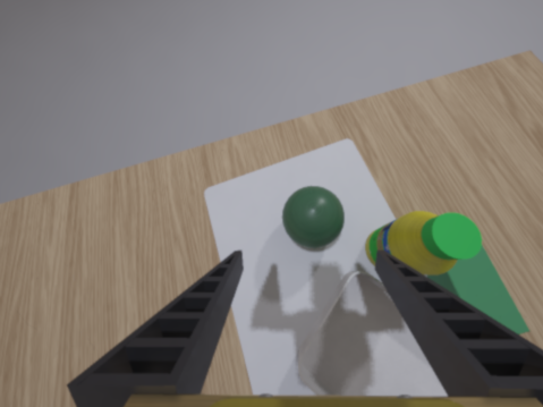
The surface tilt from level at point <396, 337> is 0 degrees.
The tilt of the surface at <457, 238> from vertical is 90 degrees.
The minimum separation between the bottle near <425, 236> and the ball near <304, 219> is 3.4 cm.
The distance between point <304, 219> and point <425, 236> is 9.4 cm.
